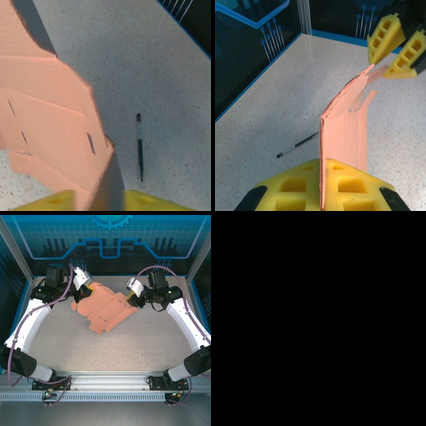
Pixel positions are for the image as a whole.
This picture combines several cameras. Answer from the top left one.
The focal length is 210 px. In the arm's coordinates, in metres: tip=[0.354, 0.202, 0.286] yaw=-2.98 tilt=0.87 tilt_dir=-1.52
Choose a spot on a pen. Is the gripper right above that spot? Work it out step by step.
Pen: pixel (140, 147)
Spot straight below the gripper: (79, 208)
Offset right in the image ≈ 0.110 m
Offset up in the image ≈ 0.106 m
Image right, in the arm's axes = (cos(yaw), sin(yaw)) = (cos(-2.98), sin(-2.98)) = (-0.987, -0.161)
Image up, in the arm's axes = (-sin(yaw), cos(yaw)) = (0.161, -0.987)
Move = offset right · image right + offset up · image up = 0.110 · (-0.987, -0.161) + 0.106 · (0.161, -0.987) = (-0.092, -0.122) m
Goal = tip + move = (0.354, 0.202) + (-0.092, -0.122) = (0.262, 0.080) m
Distance to move = √((-0.092)² + (-0.122)²) = 0.153 m
Lined up (within 0.02 m)? 0.153 ≥ 0.02, so no
